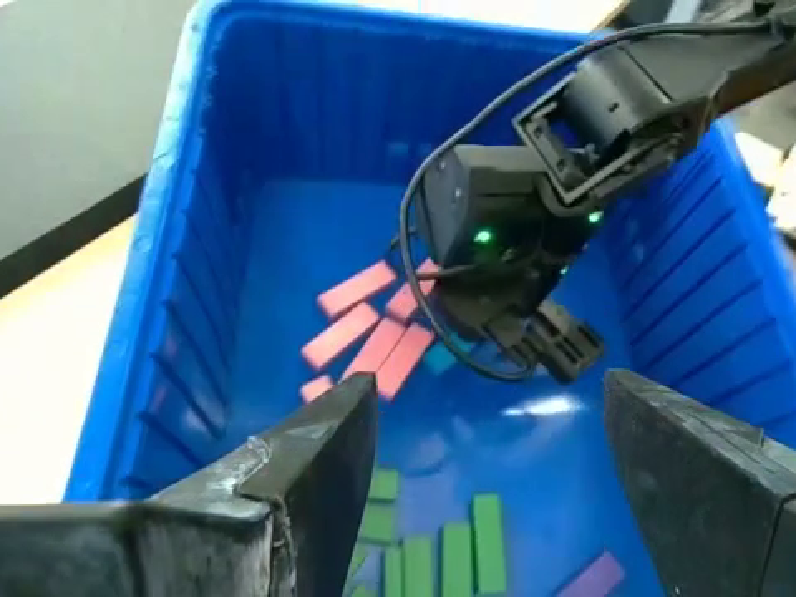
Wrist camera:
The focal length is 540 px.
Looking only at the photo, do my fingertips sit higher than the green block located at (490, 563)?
Yes.
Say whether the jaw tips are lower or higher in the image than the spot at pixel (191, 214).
The jaw tips are lower in the image.
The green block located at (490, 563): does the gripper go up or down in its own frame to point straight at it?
Move the gripper down.
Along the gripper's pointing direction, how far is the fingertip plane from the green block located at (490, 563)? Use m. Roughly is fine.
About 0.23m, forward only.
